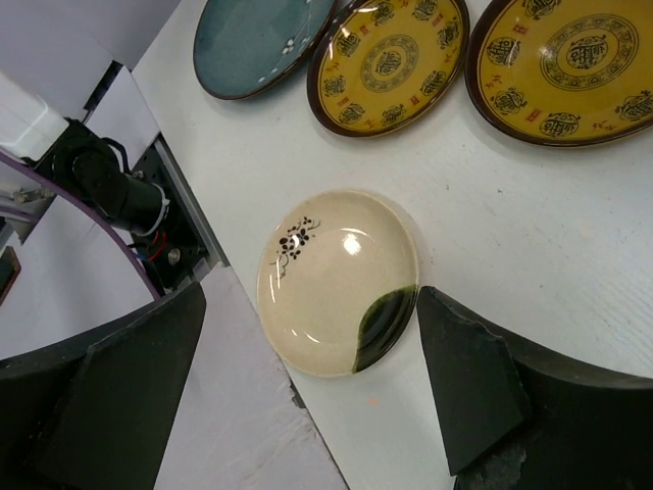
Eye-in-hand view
<question>Which has the lower depth value, point x=172, y=277 or point x=32, y=208? Answer in a sentence.</question>
<answer>Depth-wise, of point x=172, y=277 and point x=32, y=208, the nearer is point x=172, y=277.</answer>
<question>Which has the lower depth value, point x=596, y=298 or point x=308, y=96? Answer in a sentence.</question>
<answer>Depth-wise, of point x=596, y=298 and point x=308, y=96, the nearer is point x=596, y=298.</answer>
<question>Which has the lower depth value, point x=602, y=259 or point x=388, y=471? Answer in a sentence.</question>
<answer>Depth-wise, of point x=602, y=259 and point x=388, y=471, the nearer is point x=602, y=259.</answer>
<question>dist point x=308, y=96 to point x=388, y=471? Answer in millimeters. Answer in a sentence.</question>
<answer>Point x=308, y=96 and point x=388, y=471 sit about 323 millimeters from each other.</answer>
<question>At what distance from the camera does point x=401, y=309 appear? Answer in millimeters. Answer in a sentence.</question>
<answer>The estimated depth of point x=401, y=309 from the camera is 290 millimeters.</answer>
